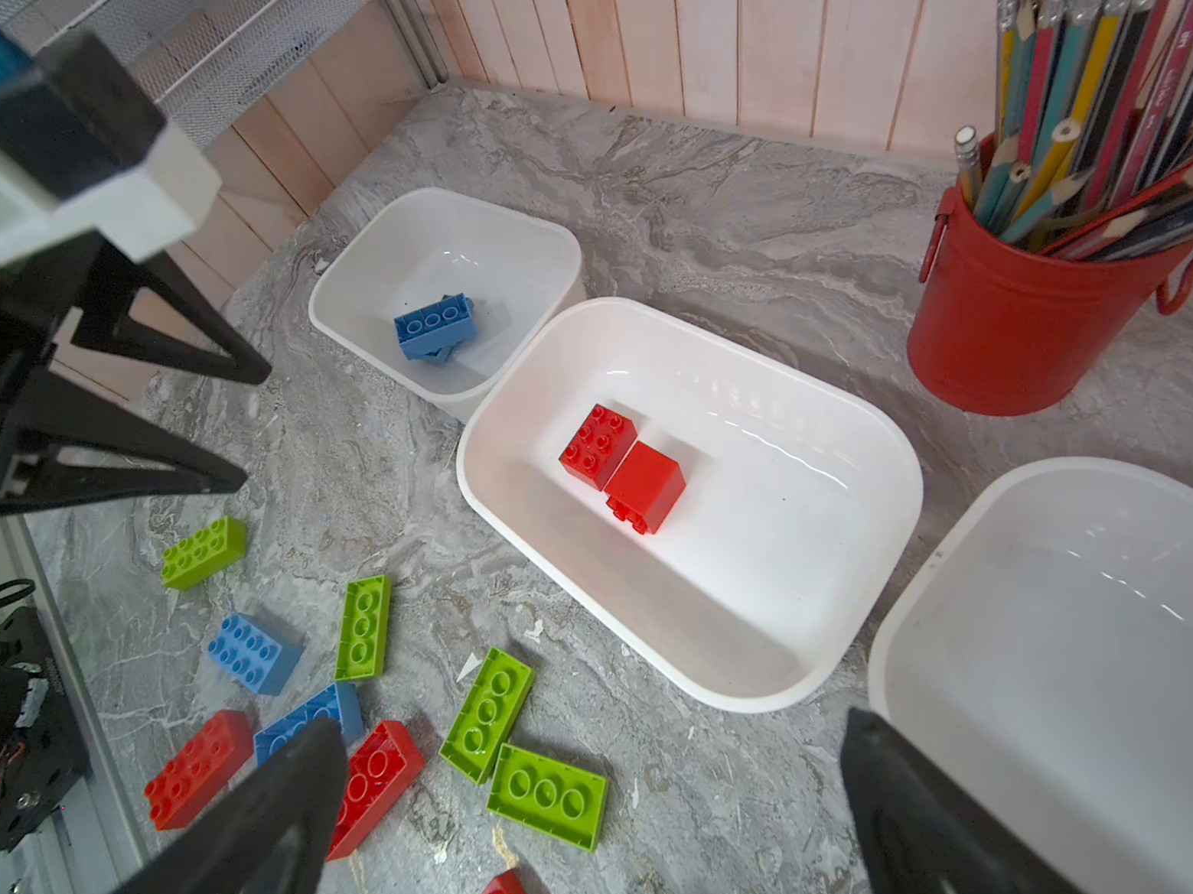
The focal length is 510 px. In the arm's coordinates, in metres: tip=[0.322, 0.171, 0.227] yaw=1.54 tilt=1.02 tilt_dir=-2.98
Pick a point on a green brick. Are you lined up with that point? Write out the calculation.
Green brick: pixel (505, 680)
Spot straight below the gripper: (716, 766)
Gap right in the image ≈ -0.123 m
Gap up in the image ≈ 0.042 m
Image right, in the arm's axes = (cos(yaw), sin(yaw)) = (cos(1.54), sin(1.54)) = (0.031, 1.000)
Image up, in the arm's axes = (-sin(yaw), cos(yaw)) = (-1.000, 0.031)
Move = gap right × image right + gap up × image up = -0.123 × (0.031, 1.000) + 0.042 × (-1.000, 0.031) = (-0.046, -0.122) m
Goal = tip + move = (0.322, 0.171) + (-0.046, -0.122) = (0.276, 0.049) m
Length of the move = √((-0.046)² + (-0.122)²) = 0.130 m
Lined up (within 0.02 m)? 0.130 ≥ 0.02, so no
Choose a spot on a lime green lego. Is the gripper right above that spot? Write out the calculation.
Lime green lego: pixel (367, 597)
Spot straight below the gripper: (716, 766)
Gap right in the image ≈ -0.239 m
Gap up in the image ≈ 0.098 m
Image right, in the arm's axes = (cos(yaw), sin(yaw)) = (cos(1.54), sin(1.54)) = (0.031, 1.000)
Image up, in the arm's axes = (-sin(yaw), cos(yaw)) = (-1.000, 0.031)
Move = gap right × image right + gap up × image up = -0.239 × (0.031, 1.000) + 0.098 × (-1.000, 0.031) = (-0.105, -0.236) m
Goal = tip + move = (0.322, 0.171) + (-0.105, -0.236) = (0.217, -0.065) m
Length of the move = √((-0.105)² + (-0.236)²) = 0.258 m
Lined up (within 0.02 m)? 0.258 ≥ 0.02, so no
